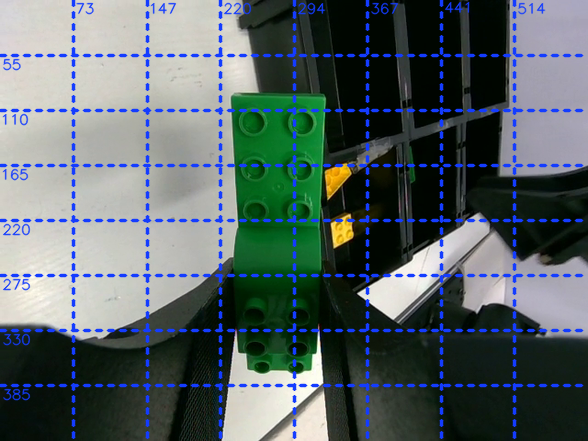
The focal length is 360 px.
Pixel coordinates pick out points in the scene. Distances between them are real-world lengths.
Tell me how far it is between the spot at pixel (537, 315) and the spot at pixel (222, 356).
approx. 35.1 in
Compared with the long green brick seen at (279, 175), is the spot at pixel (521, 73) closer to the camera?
no
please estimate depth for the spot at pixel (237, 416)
approx. 14.9 in
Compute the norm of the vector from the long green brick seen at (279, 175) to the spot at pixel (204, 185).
approx. 7.6 in
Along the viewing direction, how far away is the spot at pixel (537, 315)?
approx. 30.9 in
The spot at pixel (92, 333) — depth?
approx. 10.7 in
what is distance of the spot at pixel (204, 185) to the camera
approx. 12.1 in
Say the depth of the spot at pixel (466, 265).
approx. 26.2 in
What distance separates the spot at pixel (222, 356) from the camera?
approx. 4.5 in
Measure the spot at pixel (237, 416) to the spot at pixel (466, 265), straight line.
approx. 19.4 in
